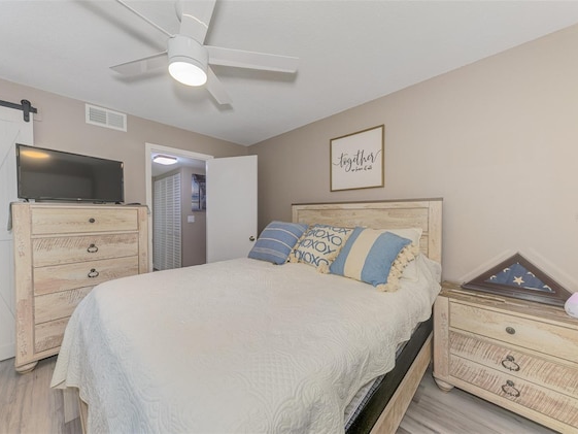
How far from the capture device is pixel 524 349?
135 cm

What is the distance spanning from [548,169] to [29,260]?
3612 millimetres

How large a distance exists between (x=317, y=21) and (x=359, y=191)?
4.91ft

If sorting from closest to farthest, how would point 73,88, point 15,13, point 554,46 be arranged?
point 15,13, point 554,46, point 73,88

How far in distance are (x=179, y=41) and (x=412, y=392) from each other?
2328 millimetres

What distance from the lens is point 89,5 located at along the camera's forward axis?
4.13ft

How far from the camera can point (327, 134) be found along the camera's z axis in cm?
273

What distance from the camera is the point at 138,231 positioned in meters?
2.24

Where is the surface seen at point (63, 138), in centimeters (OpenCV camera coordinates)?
(-215, -74, 220)

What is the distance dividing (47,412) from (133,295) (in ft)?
3.30

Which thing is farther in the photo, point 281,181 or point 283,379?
point 281,181

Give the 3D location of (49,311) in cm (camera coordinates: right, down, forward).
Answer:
(-186, 74, 179)

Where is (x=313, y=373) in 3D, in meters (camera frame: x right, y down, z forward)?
(0.07, 0.47, 0.72)

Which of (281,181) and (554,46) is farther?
(281,181)

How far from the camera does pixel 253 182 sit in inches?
127

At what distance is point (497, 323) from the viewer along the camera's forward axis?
56.5 inches

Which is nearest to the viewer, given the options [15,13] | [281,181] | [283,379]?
[283,379]

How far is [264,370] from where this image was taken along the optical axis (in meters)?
0.69

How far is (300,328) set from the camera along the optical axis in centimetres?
94

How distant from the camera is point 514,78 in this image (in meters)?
1.66

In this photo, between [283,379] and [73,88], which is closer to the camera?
[283,379]

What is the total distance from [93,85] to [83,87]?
0.11 metres

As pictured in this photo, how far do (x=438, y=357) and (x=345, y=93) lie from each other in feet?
7.30
